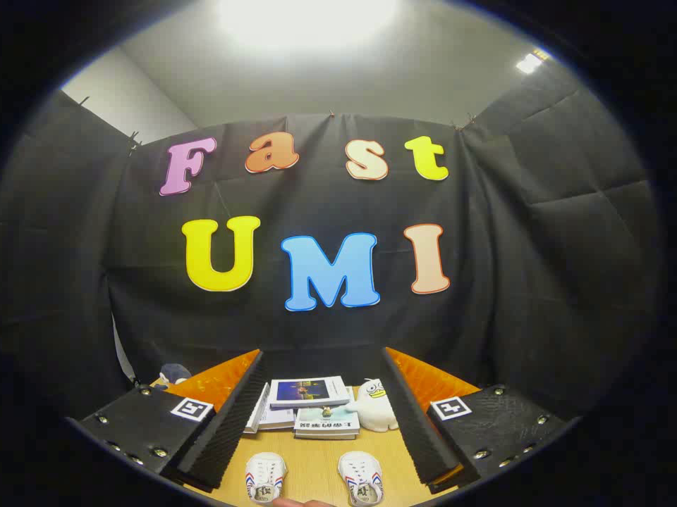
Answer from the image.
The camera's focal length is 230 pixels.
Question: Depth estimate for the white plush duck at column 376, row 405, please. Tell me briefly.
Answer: Close to 0.464 metres.

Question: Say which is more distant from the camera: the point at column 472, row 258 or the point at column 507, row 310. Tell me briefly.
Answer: I think the point at column 472, row 258.

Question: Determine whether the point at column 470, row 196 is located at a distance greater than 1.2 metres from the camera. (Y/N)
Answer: N

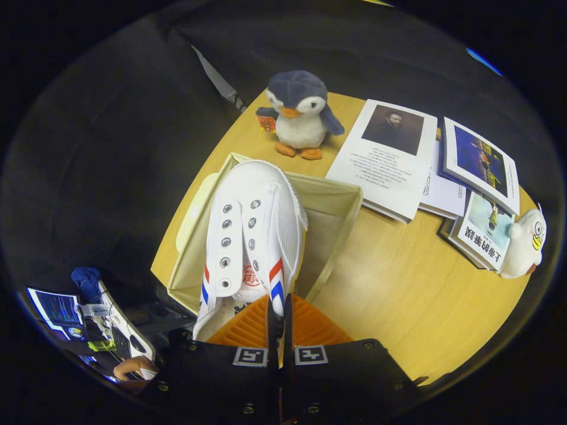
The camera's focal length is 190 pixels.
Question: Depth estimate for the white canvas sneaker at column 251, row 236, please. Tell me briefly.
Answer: Close to 0.137 metres.

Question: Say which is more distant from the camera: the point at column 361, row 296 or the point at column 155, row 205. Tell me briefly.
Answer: I think the point at column 155, row 205.

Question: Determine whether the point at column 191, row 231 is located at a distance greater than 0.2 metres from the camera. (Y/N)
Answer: Y

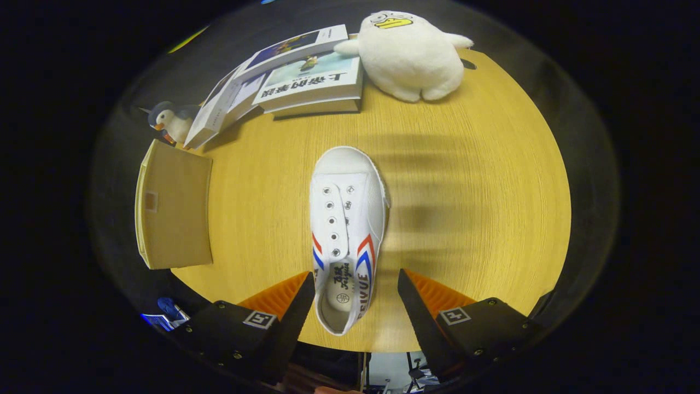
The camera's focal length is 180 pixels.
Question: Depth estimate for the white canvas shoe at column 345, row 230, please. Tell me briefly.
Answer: Close to 0.176 metres.

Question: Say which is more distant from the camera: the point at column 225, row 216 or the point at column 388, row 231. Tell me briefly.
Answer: I think the point at column 225, row 216.

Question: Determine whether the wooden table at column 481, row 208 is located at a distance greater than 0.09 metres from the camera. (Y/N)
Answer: Y

